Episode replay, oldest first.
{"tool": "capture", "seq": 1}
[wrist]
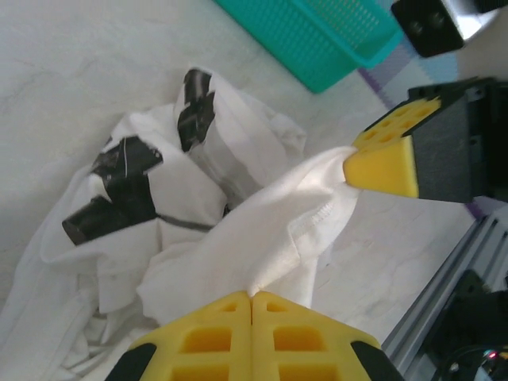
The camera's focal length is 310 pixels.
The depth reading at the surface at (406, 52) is 25.7 inches.
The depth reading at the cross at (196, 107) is 12.7 inches.
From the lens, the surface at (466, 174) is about 6.4 inches away.
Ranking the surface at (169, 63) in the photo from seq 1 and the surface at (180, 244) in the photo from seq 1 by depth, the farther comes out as the surface at (169, 63) in the photo from seq 1.
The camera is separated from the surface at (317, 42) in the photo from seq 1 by 18.2 inches.
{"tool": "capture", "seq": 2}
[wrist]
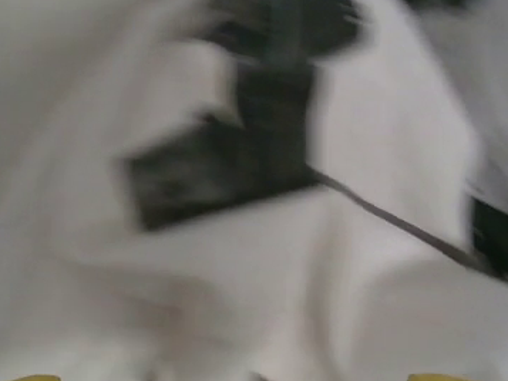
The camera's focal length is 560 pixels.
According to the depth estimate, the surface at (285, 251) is 6.5 inches from the camera.
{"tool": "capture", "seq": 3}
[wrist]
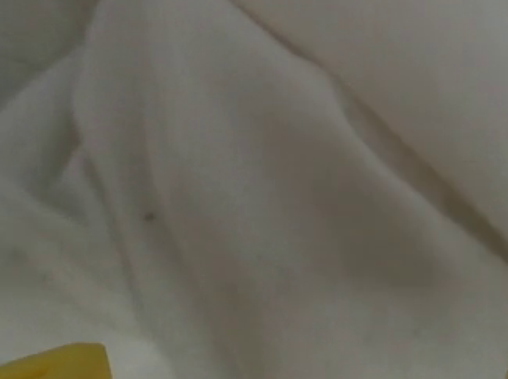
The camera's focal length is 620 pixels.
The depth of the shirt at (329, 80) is 4.9 inches.
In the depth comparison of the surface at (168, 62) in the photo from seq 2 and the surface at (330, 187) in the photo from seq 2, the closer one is the surface at (168, 62) in the photo from seq 2.
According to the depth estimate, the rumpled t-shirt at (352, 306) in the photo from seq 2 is 6.9 inches from the camera.
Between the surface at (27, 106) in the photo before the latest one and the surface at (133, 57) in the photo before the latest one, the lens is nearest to the surface at (133, 57) in the photo before the latest one.
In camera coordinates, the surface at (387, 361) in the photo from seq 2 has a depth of 7.0 inches.
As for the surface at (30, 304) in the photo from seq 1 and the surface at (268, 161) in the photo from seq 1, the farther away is the surface at (268, 161) in the photo from seq 1.
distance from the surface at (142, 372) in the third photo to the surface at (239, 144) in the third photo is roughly 2.2 inches
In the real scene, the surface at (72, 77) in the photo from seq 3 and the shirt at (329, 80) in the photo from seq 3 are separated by 2.1 inches, point to point.
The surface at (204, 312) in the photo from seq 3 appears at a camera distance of 5.0 inches.
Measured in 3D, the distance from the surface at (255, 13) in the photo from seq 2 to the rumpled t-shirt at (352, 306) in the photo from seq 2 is 3.7 inches.
